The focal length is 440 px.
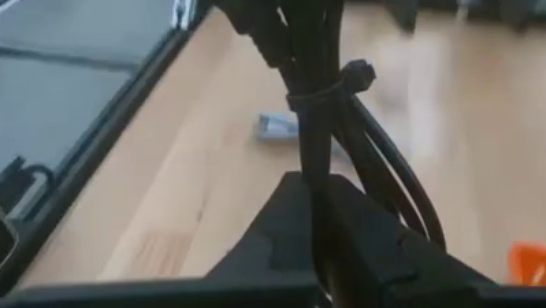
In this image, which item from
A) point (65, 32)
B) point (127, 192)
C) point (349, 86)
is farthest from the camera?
point (65, 32)

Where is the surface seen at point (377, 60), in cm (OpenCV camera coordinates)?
(10.8, -9.6, 45.2)

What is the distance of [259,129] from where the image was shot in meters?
0.358

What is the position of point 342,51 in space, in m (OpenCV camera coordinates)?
(0.075, -0.109, 0.466)

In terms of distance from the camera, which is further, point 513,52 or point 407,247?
point 513,52

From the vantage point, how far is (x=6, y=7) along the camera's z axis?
2141 millimetres

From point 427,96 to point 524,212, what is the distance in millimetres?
141

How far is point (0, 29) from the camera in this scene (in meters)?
1.975

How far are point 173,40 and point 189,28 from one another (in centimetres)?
3.2

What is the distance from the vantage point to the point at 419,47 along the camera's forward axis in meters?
0.471

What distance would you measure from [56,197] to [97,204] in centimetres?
2.8

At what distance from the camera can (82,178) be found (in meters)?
0.337

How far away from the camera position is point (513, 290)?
0.038 metres

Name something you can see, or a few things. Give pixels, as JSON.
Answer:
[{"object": "black coiled cable", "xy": [322, 86]}, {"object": "tie", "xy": [356, 74]}]

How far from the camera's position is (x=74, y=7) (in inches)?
83.87

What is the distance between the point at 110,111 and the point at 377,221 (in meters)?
0.349

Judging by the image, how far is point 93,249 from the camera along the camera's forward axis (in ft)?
0.961

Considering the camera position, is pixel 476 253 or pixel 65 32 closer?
pixel 476 253
